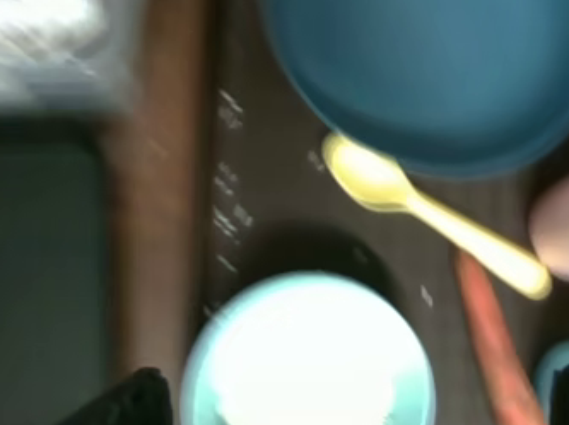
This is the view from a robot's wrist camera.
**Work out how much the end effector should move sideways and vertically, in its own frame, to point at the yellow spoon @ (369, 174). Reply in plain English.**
Move the gripper 0.8 centimeters right and 5.9 centimeters down.

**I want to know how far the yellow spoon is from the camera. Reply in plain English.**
It's roughly 32.7 centimeters from the lens.

